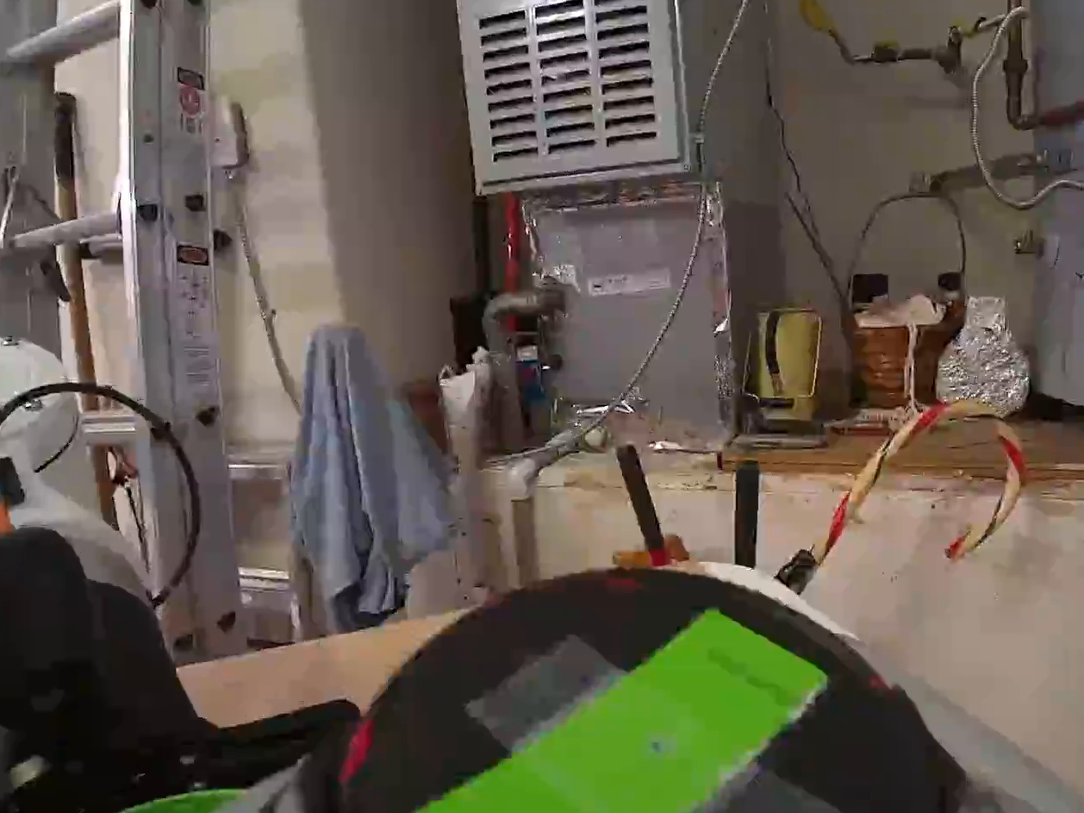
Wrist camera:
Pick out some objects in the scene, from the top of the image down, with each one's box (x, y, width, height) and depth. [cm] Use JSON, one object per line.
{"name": "crumpled foil object", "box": [937, 296, 94, 119], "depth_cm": 141.8}
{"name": "wicker basket", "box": [847, 300, 117, 109], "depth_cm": 147.3}
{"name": "yellow black device", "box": [750, 307, 73, 124], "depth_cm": 147.3}
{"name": "blue towel", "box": [290, 325, 164, 305], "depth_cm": 118.6}

